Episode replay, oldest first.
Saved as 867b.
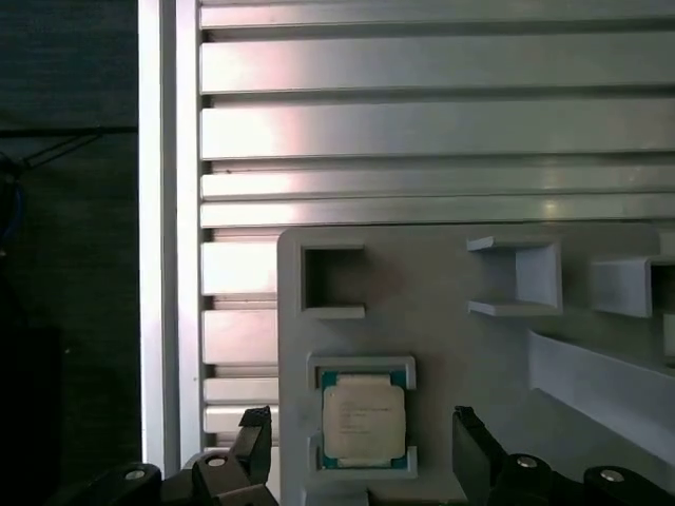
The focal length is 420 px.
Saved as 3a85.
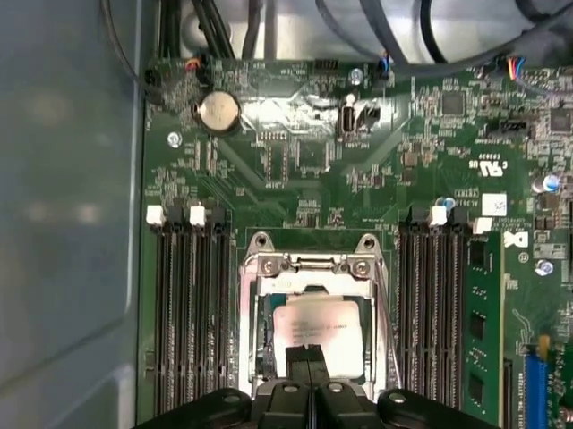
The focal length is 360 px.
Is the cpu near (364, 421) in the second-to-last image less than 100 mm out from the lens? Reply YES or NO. NO
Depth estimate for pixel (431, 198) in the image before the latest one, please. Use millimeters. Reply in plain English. Estimated at 243 mm.
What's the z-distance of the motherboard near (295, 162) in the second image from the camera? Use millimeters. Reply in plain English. Estimated at 185 mm.
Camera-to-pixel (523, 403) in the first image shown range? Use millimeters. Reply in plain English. 232 mm or so.
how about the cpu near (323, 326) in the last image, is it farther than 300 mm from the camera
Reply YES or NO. NO
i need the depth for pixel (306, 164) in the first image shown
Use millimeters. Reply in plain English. 247 mm or so.
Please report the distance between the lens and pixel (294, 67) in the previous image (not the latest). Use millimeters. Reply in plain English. I'd say 246 mm.
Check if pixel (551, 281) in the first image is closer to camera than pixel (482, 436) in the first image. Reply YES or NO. NO
